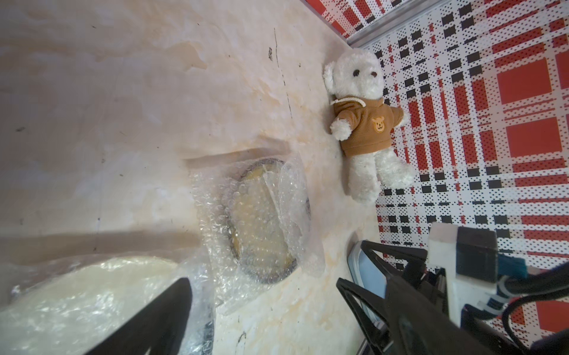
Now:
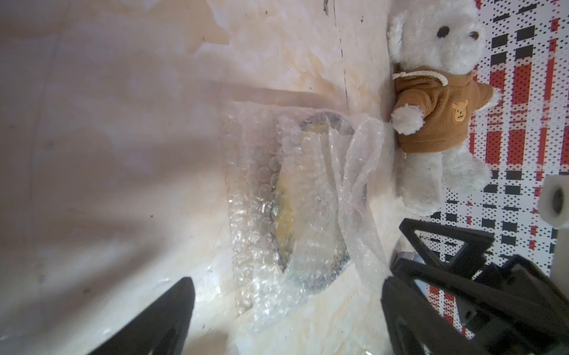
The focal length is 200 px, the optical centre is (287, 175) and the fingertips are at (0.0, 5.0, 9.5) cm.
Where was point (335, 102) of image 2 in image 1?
[281, 113]
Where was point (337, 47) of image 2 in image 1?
[280, 79]
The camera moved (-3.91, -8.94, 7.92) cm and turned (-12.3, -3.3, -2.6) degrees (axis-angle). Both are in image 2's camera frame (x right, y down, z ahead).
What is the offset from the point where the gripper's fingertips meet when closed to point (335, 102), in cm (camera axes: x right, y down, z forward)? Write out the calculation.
In image 1: (281, 113)
Lens distortion: small
With the camera's turn undone = (281, 113) rotated by (12.3, 3.3, 2.6) degrees = (297, 62)
Parallax in y = 62 − 102 = -40 px
Pixels from centre = 62 − 175 = -113 px
Depth = (focal length × move down − pixels from centre × move ahead) ÷ parallax = (200 × (-8.94) − (-113) × 7.92) ÷ (-40) = (-1788 − (-894.96)) ÷ (-40) = -893.04 ÷ (-40) = 22.3 cm
Right of the camera ≈ 5.4 cm
Down from the camera ≈ -7.7 cm
Offset = (right, down, depth) − fingertips = (5.4, -7.7, 22.3) − (0.0, 5.0, 9.5) = (5.4, -12.7, 12.8) cm
Is that point where the fingertips would close? no
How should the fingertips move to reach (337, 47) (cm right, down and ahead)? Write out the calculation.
In image 1: (280, 79)
Lens distortion: small
With the camera's turn undone = (280, 79) rotated by (12.3, 3.3, 2.6) degrees = (297, 19)
Parallax in x = 297 − 337 = -40 px
Pixels from centre = 297 − 287 = 10 px
Depth = (focal length × move right − pixels from centre × move ahead) ÷ parallax = (200 × (-3.91) − 10 × 7.92) ÷ (-40) = (-782 − 79.2) ÷ (-40) = -861.2 ÷ (-40) = 21.5 cm
Right of the camera ≈ 5.4 cm
Down from the camera ≈ -13.0 cm
Offset = (right, down, depth) − fingertips = (5.4, -13.0, 21.5) − (0.0, 5.0, 9.5) = (5.4, -18.0, 12.0) cm
Is that point where the fingertips would close? no
